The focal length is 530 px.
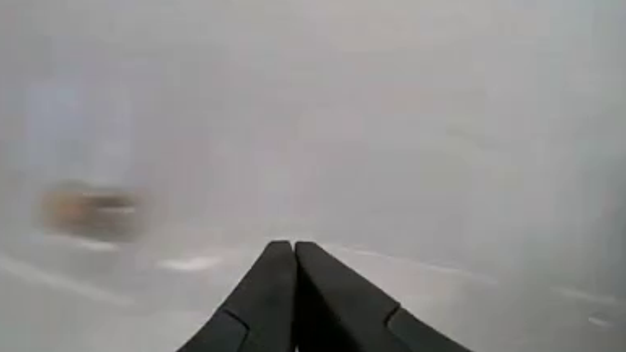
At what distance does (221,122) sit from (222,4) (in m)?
0.098

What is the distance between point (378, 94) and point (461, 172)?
73 mm

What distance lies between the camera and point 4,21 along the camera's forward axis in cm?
50.3

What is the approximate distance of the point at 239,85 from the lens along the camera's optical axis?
0.390 metres

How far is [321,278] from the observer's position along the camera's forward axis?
3.44 inches

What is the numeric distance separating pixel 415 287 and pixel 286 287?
252 millimetres

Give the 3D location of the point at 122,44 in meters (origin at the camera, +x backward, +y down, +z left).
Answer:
(-0.438, -0.114, 0.165)

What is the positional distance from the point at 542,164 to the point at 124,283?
29.6 cm

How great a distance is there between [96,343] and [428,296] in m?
0.250

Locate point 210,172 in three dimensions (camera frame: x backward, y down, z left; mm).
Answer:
(-384, -2, 77)

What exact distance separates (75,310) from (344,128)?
0.840 feet

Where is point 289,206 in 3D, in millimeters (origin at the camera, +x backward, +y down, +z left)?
(-357, 21, 17)

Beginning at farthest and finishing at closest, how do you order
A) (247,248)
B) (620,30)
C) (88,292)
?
(88,292) > (247,248) > (620,30)

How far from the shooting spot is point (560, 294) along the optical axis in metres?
0.296

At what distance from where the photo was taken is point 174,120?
15.92 inches

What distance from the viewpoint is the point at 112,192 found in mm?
410

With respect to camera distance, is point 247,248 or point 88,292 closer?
point 247,248

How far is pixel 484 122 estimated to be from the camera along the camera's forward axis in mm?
326

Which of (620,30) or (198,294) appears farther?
(198,294)

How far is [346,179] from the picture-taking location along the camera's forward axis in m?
0.348

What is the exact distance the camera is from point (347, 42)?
366 mm

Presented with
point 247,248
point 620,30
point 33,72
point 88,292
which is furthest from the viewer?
point 33,72
